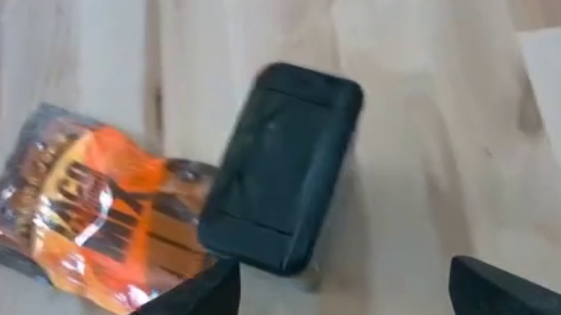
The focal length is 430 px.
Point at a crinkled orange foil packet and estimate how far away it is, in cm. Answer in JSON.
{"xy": [86, 217], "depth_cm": 18.2}
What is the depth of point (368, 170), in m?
0.195
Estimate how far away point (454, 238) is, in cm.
18.5
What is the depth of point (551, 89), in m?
0.198
